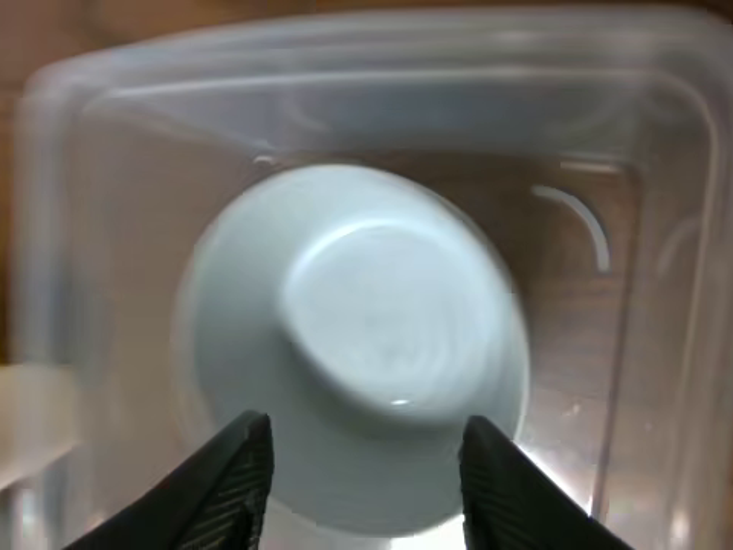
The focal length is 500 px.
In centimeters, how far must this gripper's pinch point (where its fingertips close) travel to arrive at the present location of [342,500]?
8.3

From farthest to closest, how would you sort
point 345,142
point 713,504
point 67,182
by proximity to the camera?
point 67,182
point 345,142
point 713,504

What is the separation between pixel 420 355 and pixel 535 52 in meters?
0.119

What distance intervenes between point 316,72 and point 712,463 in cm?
20.1

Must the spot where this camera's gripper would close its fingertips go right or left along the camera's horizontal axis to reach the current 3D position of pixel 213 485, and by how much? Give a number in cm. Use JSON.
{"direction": "left", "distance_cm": 2.1}

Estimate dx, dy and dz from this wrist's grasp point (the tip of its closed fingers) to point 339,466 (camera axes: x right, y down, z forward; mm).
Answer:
(-8, 34, 82)

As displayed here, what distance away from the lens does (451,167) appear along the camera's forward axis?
19.7 cm

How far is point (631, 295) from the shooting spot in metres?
0.173

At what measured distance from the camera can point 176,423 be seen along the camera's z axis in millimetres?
276

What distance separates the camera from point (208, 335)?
0.176m

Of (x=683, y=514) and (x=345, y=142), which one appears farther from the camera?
(x=345, y=142)

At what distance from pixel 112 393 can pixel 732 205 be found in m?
0.321

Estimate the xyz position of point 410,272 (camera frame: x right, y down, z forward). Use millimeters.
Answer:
(16, -1, 180)

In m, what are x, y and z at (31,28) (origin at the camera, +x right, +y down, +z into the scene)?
(-0.215, -0.158, 0.312)

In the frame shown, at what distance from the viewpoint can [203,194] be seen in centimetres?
25.7

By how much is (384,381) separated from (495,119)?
4.25 inches

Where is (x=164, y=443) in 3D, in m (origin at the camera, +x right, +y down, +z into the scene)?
(-0.116, 0.097, 0.282)

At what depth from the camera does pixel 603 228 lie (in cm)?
17.5

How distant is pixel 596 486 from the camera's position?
0.182 metres

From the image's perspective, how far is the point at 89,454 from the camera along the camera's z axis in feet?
1.026

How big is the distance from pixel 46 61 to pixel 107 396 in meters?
0.214

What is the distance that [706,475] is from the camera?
16.6 centimetres

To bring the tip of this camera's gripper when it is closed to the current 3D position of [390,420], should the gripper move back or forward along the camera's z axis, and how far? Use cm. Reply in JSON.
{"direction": "forward", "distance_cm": 9.3}

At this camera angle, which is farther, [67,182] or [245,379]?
[67,182]

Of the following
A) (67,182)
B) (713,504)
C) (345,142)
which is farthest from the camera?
(67,182)

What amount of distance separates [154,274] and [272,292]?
121 millimetres

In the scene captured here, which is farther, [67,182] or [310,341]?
[67,182]
